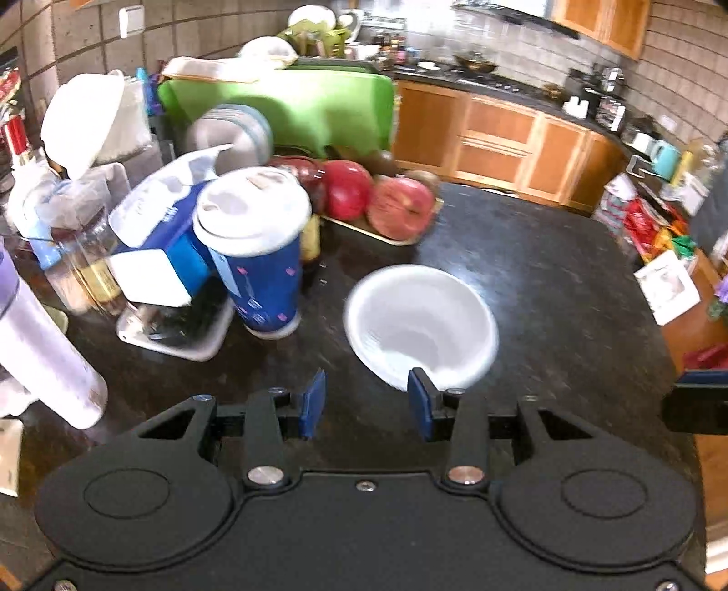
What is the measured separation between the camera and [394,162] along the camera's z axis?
486 mm

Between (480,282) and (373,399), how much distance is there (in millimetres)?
205

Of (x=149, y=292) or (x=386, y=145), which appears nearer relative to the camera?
(x=149, y=292)

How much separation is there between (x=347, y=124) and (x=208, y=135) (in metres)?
0.226

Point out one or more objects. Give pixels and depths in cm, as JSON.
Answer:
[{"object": "white bowl", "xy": [421, 318], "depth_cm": 32.4}]

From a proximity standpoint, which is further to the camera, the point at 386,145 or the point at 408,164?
the point at 408,164

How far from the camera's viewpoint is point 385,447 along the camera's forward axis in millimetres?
263

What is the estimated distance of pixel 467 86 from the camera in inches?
77.75

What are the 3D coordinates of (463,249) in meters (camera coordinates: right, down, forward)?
(0.129, -0.060, 0.442)

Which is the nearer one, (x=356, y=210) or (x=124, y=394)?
(x=124, y=394)

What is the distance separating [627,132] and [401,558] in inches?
105.22

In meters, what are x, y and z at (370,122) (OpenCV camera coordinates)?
(0.004, -0.274, 0.495)

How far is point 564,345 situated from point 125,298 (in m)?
0.492

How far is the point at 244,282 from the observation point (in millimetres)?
250

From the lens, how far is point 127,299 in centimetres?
29.2

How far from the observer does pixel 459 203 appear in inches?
20.44

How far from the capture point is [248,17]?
1.047 meters

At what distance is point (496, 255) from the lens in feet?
1.447
